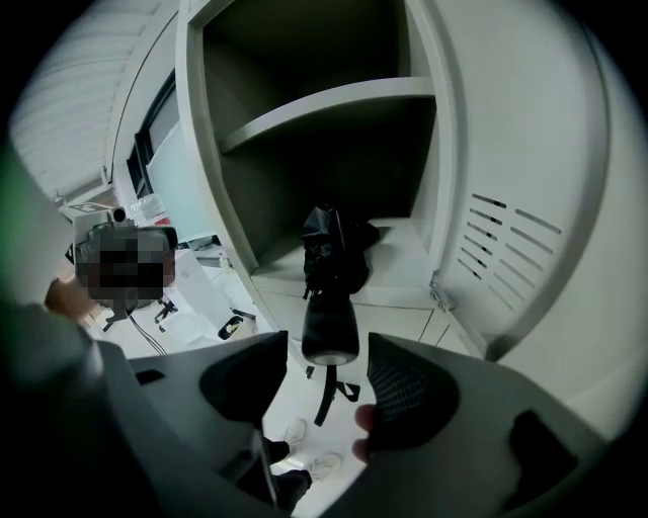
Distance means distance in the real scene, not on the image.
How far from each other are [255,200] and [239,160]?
78mm

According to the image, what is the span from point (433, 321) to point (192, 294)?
139.7cm

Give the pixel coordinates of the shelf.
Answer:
(324, 101)

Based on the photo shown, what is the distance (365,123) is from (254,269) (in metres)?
0.32

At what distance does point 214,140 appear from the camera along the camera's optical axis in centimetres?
14.3

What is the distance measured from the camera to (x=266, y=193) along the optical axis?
0.29 m

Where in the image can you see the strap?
(326, 390)

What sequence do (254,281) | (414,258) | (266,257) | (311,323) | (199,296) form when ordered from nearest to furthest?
1. (311,323)
2. (414,258)
3. (254,281)
4. (266,257)
5. (199,296)

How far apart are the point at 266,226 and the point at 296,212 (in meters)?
0.12

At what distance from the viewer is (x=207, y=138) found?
0.13 m

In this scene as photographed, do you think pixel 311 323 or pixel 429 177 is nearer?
pixel 311 323

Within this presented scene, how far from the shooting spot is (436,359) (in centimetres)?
4.7

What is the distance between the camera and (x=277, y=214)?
32.7 cm

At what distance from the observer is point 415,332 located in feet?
0.60

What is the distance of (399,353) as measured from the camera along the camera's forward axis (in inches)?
2.36

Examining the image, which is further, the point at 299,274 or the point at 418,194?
the point at 418,194

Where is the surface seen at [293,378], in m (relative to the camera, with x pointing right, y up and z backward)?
(-0.136, -0.516, -0.547)

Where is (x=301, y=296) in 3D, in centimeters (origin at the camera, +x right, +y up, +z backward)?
(-3.4, -5.5, -21.1)

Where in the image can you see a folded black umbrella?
(335,251)

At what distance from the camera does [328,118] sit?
16.8 cm
